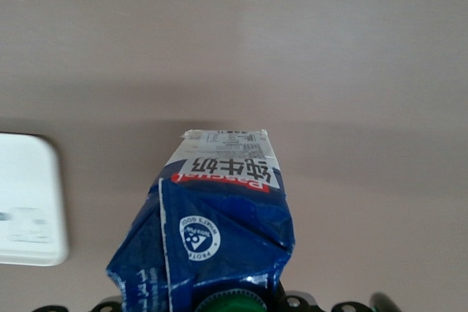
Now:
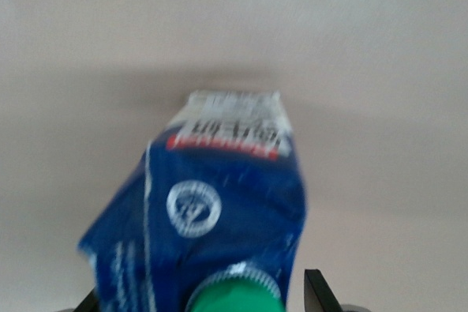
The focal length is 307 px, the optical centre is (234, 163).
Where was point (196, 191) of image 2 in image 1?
moved
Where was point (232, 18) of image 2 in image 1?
[362, 139]
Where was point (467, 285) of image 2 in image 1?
out of view
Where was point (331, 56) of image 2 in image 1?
[414, 159]
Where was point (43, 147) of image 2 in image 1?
hidden
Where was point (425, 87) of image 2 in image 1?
[465, 175]
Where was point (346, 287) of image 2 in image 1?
[414, 293]
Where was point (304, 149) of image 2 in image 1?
[394, 208]
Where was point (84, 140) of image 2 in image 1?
hidden
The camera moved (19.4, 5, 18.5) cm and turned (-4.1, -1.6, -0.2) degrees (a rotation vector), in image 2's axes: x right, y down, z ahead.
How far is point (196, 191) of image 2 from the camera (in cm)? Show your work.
Match in image 1: it moved, so can't triangulate
Depth ≈ 10.1 cm
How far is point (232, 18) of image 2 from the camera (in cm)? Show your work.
Match in image 1: (362, 139)
Lens distortion: small
Corrected for the turn = (362, 139) rotated by (4.1, 1.6, 0.2) degrees = (373, 117)
Shift in x = 373 - 232 = 141 px
Pixels from centre = 373 - 234 = 139 px
Depth = (focal length · move right - pixels from centre · move ahead) / shift = (307 · 19.4 - 139 · 18.5) / 141 = (5955.8 - 2571.5) / 141 = 3384.3 / 141 = 24.0 cm
